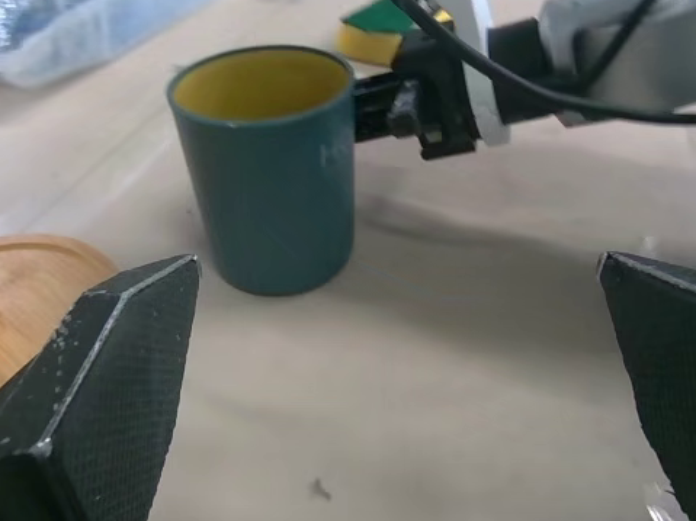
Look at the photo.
### For this image, determine the depth of the spot at (289, 250). Measure in cm.
around 25 cm

### how far away is the spot at (6, 12) from the camera in this shot
Measure in cm.
around 39 cm

### I'd like the distance from the camera to the mug near (265, 166). Measure in cm.
around 22 cm

### What distance is the spot at (407, 346) from the camera at? Measure in cm.
around 24 cm

